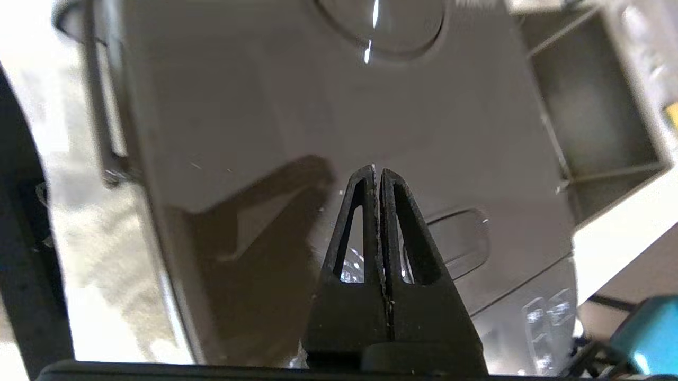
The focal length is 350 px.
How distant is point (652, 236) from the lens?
633mm

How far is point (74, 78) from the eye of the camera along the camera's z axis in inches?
11.08

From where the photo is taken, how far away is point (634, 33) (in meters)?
0.747

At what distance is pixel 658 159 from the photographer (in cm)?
70.1

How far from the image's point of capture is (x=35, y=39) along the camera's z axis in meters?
0.277

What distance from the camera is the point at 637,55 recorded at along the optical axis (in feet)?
2.436

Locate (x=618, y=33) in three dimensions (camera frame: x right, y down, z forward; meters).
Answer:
(0.597, -0.348, 0.736)

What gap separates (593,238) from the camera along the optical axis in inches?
22.64

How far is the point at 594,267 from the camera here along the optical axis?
0.553 meters

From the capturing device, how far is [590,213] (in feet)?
1.993
